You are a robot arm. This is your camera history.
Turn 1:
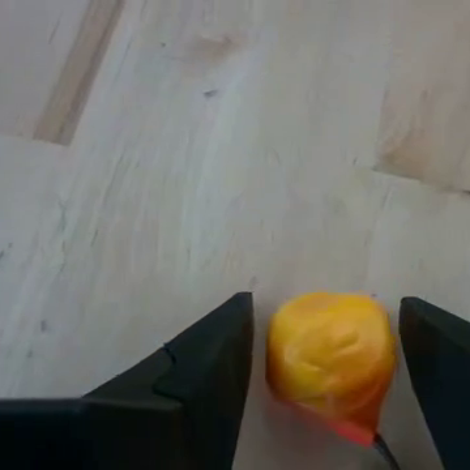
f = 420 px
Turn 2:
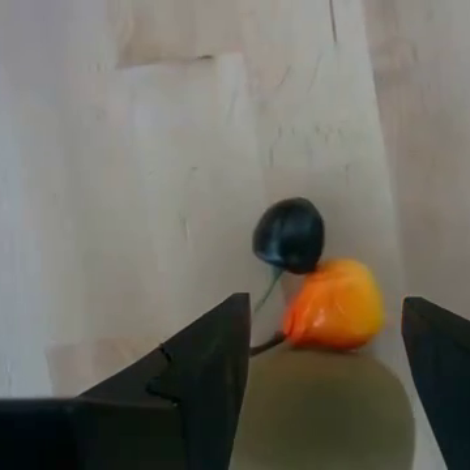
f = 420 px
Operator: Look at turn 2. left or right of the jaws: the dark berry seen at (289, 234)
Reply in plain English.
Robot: Left, I think.
